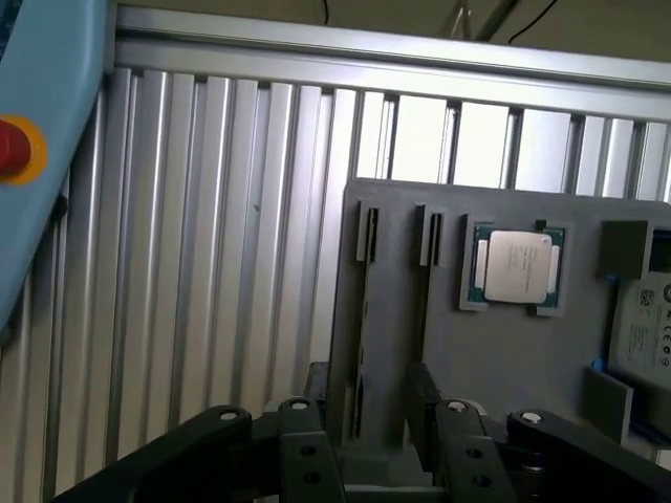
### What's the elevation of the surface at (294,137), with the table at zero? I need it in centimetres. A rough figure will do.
0 cm

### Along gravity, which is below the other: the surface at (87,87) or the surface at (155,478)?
the surface at (87,87)

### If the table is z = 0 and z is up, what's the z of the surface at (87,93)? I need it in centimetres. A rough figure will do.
4 cm

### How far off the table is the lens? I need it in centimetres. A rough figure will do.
26 cm

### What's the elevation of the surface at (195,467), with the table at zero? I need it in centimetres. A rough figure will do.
18 cm

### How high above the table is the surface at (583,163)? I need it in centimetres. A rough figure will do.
0 cm

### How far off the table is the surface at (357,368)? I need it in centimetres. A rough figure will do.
2 cm

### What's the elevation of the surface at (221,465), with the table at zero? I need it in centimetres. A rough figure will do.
17 cm

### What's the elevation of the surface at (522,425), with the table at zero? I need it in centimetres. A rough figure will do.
17 cm

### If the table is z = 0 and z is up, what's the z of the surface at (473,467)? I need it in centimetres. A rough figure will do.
19 cm

